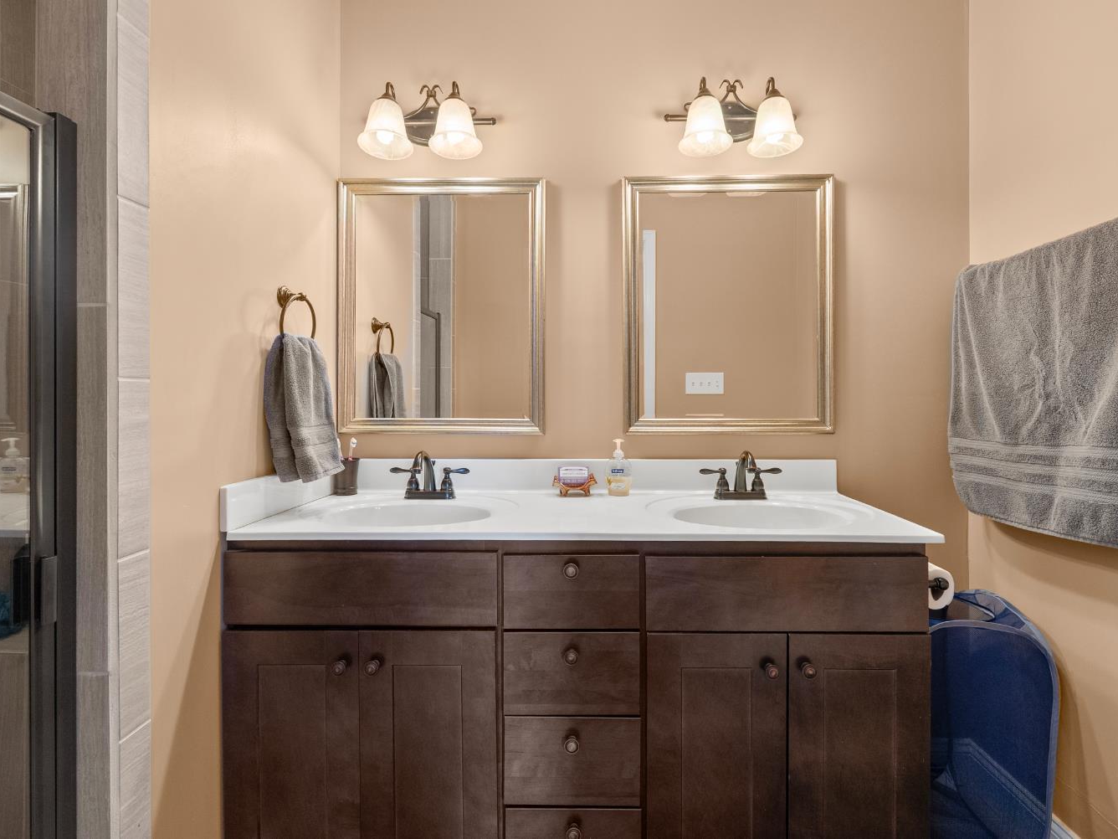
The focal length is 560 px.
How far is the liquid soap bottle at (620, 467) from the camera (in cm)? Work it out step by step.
Endpoints: (618, 438), (618, 496)
True size: about 17.5 cm
Apparent size = 496 - 438 = 58 px
Distance from the camera = focal length * true size / apparent size = 560 * 17.5 / 58 = 169.0 cm
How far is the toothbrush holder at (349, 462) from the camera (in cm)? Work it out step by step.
Endpoints: (350, 438), (346, 495)
True size: about 18.0 cm
Apparent size = sqrt((350 - 346)^2 + (495 - 438)^2) = 57 px
Distance from the camera = focal length * true size / apparent size = 560 * 18.0 / 57 = 176.8 cm
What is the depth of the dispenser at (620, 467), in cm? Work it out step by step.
Endpoints: (619, 438), (619, 496)
True size: about 17.5 cm
Apparent size = 496 - 438 = 58 px
Distance from the camera = focal length * true size / apparent size = 560 * 17.5 / 58 = 169.0 cm
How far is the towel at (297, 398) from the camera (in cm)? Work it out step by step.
Endpoints: (286, 332), (308, 482)
True size: about 39.8 cm
Apparent size = sqrt((308 - 286)^2 + (482 - 332)^2) = 152 px
Distance from the camera = focal length * true size / apparent size = 560 * 39.8 / 152 = 146.6 cm
